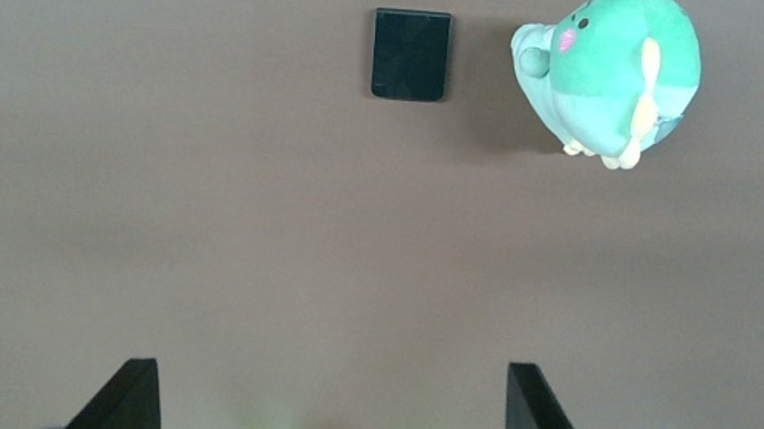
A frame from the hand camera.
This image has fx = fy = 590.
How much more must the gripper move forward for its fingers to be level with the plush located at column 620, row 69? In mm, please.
249mm
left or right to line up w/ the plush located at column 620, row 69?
right
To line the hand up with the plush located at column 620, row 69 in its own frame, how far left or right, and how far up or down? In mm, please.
right 179mm, then up 94mm
